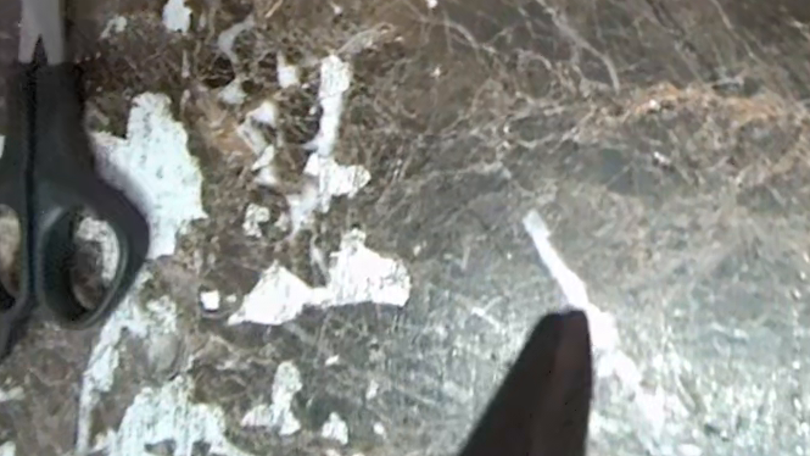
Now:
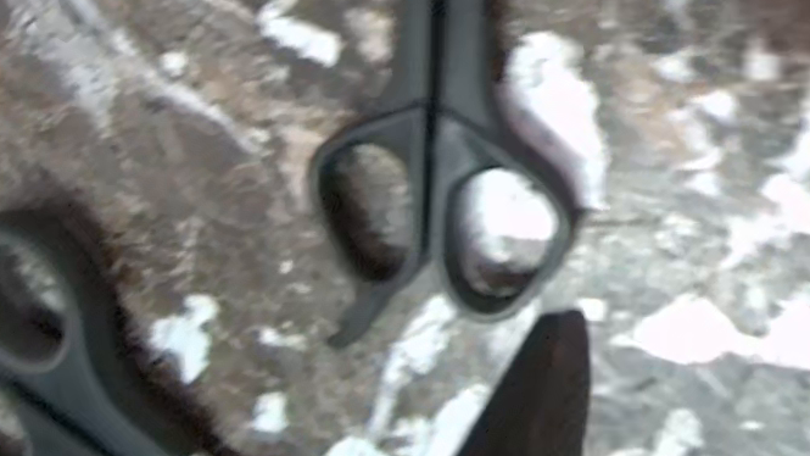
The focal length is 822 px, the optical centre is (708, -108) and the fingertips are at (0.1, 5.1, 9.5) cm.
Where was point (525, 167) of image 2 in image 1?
[92, 200]
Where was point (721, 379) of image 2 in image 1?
[305, 329]
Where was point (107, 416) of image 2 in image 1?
out of view
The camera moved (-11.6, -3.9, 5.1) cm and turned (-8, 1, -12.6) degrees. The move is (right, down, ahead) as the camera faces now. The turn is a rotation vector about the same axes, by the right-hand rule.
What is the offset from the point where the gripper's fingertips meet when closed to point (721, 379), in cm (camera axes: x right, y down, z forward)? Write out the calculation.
Match in image 1: (305, 329)
Lens distortion: small
Without the rotation = (305, 329) rotated by (8, -1, 12.6) degrees = (239, 102)
Parallax in x = 239 − 721 = -482 px
Pixels from centre = 239 − 708 = -469 px
Depth = (focal length × move right − pixels from centre × move ahead) ÷ parallax = (822 × (-11.6) − (-469) × 5.1) ÷ (-482) = (-9535.2 − (-2391.9)) ÷ (-482) = -7143.3 ÷ (-482) = 14.8 cm
Right of the camera ≈ 0.2 cm
Down from the camera ≈ 8.2 cm
From the fingertips = (right, down, depth) − fingertips = (0.2, 8.2, 14.8) − (0.1, 5.1, 9.5) = (0.1, 3.1, 5.3) cm
If I closed now, would that point be between the fingertips? no
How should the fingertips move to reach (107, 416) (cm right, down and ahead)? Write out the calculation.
Match in image 1: out of view, so can't triangulate
Estimated depth ≈ 17.0 cm
Right of the camera ≈ -12.5 cm
Down from the camera ≈ 10.1 cm
From the fingertips = (right, down, depth) − fingertips = (-12.5, 10.1, 17.0) − (0.1, 5.1, 9.5) = (-12.6, 5.0, 7.5) cm
If I closed now, would that point be between the fingertips? no
